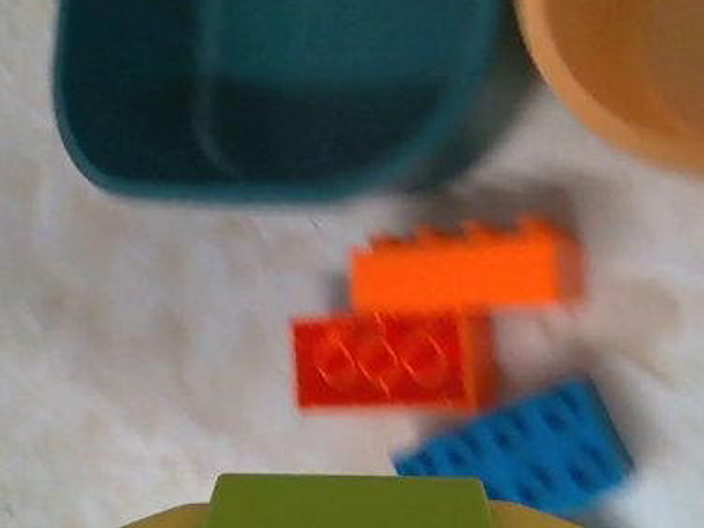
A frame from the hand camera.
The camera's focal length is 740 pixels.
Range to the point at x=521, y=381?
Approx. 0.232 meters.
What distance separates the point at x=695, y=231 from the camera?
Approx. 0.209 meters.
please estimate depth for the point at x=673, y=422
Approx. 0.209 meters.
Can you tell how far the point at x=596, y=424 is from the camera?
Approx. 0.201 meters.
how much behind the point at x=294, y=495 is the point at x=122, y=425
Approx. 0.239 meters.
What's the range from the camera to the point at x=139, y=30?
Approx. 0.279 meters.
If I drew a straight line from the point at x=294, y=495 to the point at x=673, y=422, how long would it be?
Approx. 0.161 meters.
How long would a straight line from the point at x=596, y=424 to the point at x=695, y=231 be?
Approx. 0.061 meters.
